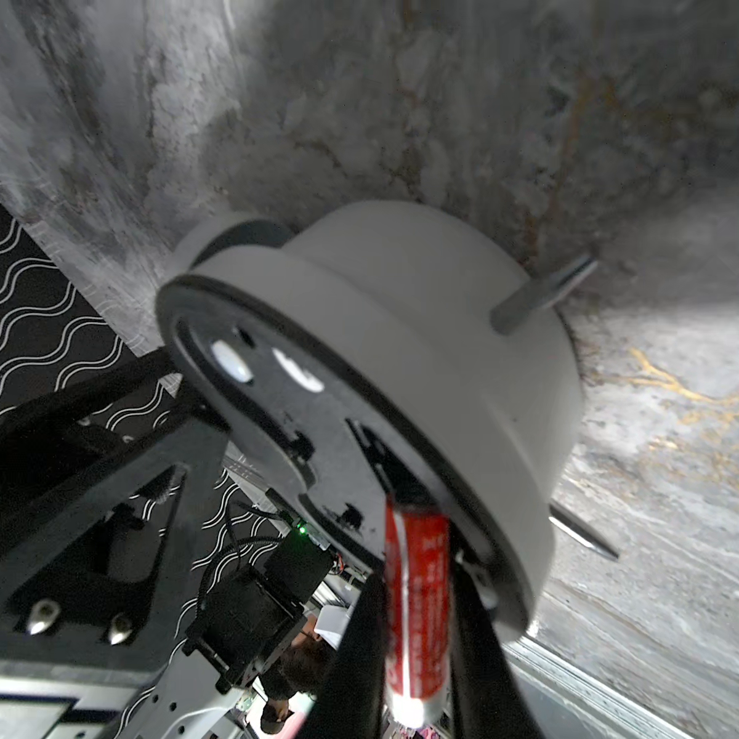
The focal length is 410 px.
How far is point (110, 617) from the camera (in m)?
0.13
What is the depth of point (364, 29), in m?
0.09
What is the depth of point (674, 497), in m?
0.12
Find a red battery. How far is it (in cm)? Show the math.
Location: (418, 544)
Edges: (387, 612), (449, 611)
Size in the image = √((449 - 387)² + (612 - 611)²) = 62 px
Actual size ≈ 1.2 cm
Distance from the camera = focal length · actual size / size in the image = 410 · 1.2 / 62 = 7.9 cm
